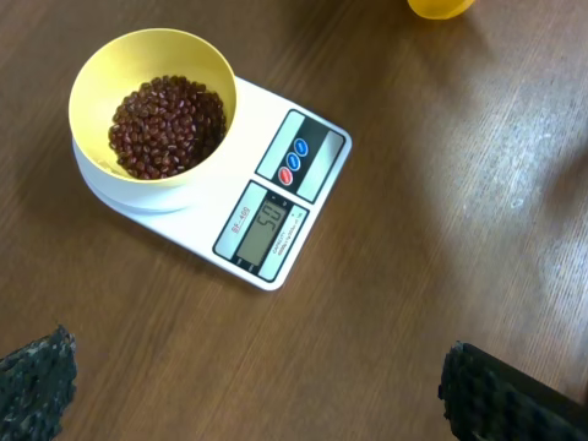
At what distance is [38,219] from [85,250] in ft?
0.172

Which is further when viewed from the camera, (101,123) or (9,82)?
(9,82)

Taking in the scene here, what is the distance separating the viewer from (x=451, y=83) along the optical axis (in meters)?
0.384

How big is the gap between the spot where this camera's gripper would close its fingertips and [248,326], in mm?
233

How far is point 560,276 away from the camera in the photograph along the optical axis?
1.133ft

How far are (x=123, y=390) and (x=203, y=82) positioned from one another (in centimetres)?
25.4

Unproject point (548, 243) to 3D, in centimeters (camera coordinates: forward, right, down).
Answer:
(35.1, 21.5, 1.9)

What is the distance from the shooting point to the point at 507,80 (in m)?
0.388

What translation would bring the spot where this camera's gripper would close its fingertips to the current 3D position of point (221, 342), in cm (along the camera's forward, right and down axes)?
(22.1, -5.1, 6.4)

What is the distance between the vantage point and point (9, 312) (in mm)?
311

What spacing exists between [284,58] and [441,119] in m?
0.158

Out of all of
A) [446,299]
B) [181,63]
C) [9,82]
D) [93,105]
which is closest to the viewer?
[93,105]

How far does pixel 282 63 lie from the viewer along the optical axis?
0.381 metres

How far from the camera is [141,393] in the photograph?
303 mm

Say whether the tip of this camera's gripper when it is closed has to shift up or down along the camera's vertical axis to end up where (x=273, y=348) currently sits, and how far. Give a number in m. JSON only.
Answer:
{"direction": "down", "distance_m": 0.068}

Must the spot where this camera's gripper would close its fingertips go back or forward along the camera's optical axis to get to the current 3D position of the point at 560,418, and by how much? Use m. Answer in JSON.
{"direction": "back", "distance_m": 0.029}

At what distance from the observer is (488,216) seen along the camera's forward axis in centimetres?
35.4

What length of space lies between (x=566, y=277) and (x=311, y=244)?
21.4 cm

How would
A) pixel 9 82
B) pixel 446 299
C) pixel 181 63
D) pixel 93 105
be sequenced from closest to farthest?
pixel 93 105
pixel 181 63
pixel 446 299
pixel 9 82

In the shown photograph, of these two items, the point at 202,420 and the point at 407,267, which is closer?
the point at 202,420

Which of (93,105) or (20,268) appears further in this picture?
(20,268)

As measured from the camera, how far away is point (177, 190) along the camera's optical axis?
11.84 inches

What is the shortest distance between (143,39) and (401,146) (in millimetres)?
232

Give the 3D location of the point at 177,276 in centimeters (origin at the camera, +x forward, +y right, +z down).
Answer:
(32.6, -9.8, 4.7)

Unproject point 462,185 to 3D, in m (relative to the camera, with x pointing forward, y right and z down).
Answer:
(0.360, 0.147, -0.031)

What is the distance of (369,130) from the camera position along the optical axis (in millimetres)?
368

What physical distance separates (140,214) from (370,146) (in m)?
0.209
